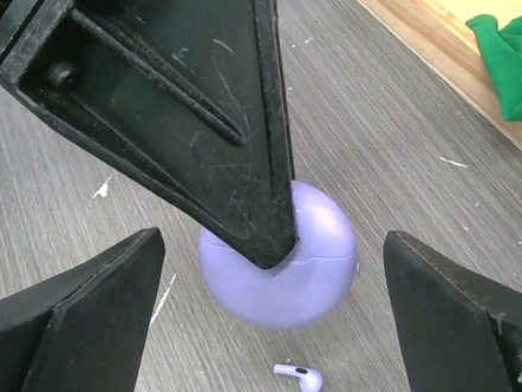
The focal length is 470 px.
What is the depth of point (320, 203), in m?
0.135
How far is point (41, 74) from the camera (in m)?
0.103
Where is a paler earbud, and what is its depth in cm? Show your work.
Position in the image: (310, 377)
Endpoints: (286, 365), (321, 389)
Apparent size = √((321 − 286)² + (389 − 365)²) = 42 px
Real size ≈ 2.6 cm
Distance from the camera = focal length × real size ÷ apparent size = 470 × 2.6 ÷ 42 = 29.1 cm
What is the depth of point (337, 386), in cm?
30.3
